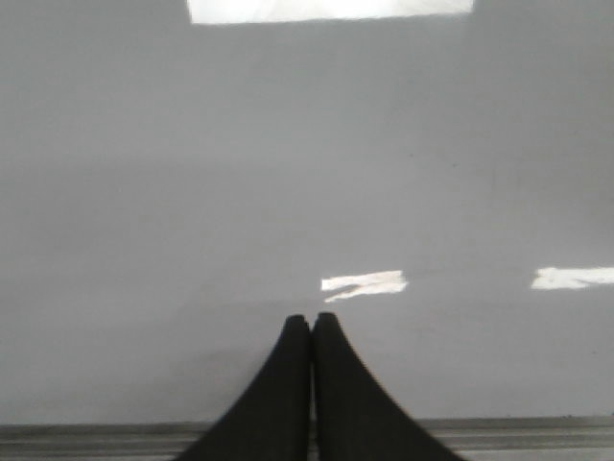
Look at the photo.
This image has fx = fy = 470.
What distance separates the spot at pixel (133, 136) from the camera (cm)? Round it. about 17 cm
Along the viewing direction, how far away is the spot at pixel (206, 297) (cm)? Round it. about 17 cm
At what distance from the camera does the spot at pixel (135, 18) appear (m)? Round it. about 0.17 m
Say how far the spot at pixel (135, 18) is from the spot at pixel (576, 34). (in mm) about 159 mm
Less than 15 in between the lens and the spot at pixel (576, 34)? yep
